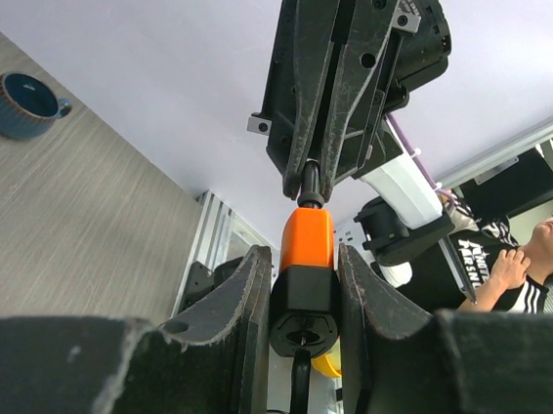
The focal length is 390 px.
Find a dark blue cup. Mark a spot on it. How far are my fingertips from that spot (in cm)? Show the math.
Where the fingertips would meet: at (304, 247), depth ≈ 14.9 cm
Dark blue cup: at (31, 107), depth ≈ 55.2 cm
Forward = object depth - fingertip depth = 55.2 - 14.9 = 40.3 cm
Right of the fingertips ≈ -40.8 cm
Down from the fingertips ≈ -15.3 cm
Distance = sqrt(forward^2 + right^2 + down^2) = sqrt(40.3^2 + (-40.8)^2 + (-15.3)^2) = 59.4 cm
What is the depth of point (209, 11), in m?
0.649
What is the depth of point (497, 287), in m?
1.064
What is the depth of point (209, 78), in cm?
72.5
